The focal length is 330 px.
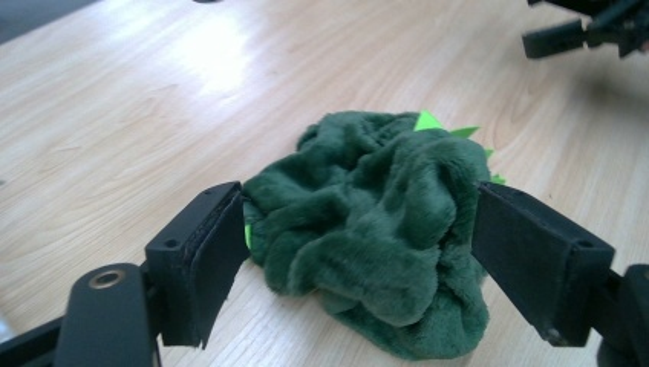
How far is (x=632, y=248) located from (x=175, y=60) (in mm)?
419

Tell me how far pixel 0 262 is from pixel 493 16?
1.694 ft

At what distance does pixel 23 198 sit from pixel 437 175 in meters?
0.293

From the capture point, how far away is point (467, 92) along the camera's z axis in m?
0.319

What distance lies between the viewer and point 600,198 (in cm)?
25.4

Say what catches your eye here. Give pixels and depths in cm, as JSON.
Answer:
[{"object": "plush", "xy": [375, 230], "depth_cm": 14.6}]

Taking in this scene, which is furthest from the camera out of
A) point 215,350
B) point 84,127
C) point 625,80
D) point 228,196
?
point 625,80

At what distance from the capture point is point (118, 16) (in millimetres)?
375

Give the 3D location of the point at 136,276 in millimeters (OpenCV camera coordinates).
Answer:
(-37, 18, 64)

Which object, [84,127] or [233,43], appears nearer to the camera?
[84,127]

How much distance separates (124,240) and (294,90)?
18.9 centimetres

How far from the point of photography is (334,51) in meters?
0.349

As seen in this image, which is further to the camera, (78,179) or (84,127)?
(84,127)

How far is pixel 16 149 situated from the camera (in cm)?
27.1

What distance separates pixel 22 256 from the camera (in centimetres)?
22.3

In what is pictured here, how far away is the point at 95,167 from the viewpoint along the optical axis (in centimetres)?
26.3

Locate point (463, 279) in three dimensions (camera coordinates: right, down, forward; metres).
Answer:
(0.066, 0.045, 0.157)

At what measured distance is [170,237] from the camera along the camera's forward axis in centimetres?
6.9
